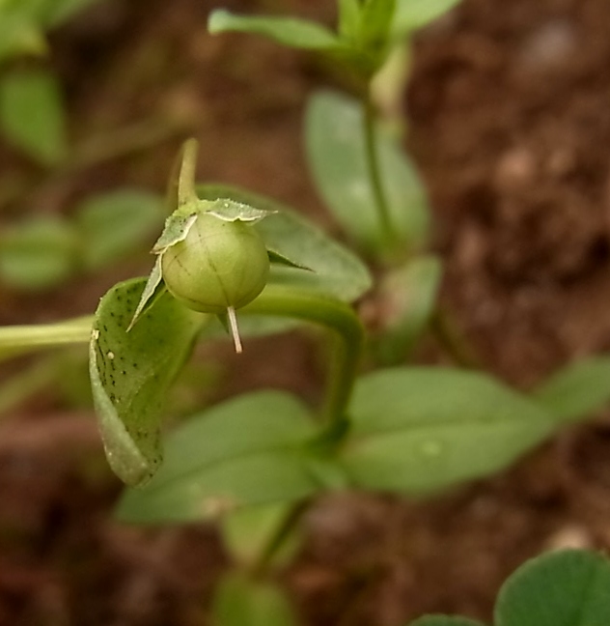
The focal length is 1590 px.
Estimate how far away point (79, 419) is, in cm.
10.3
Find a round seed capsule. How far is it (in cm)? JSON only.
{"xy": [216, 266], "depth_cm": 6.5}
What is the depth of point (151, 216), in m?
0.111
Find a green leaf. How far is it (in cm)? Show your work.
Position in the image: (436, 429)
Edges: (347, 439), (552, 417)
Apparent size = √((552 - 347)² + (439 - 417)²) = 206 px
Actual size ≈ 1.1 cm
Depth = focal length × actual size / apparent size = 1590 × 1.1 / 206 = 8.5 cm
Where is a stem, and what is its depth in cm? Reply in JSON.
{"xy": [374, 168], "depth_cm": 8.9}
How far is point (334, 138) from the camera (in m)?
0.099
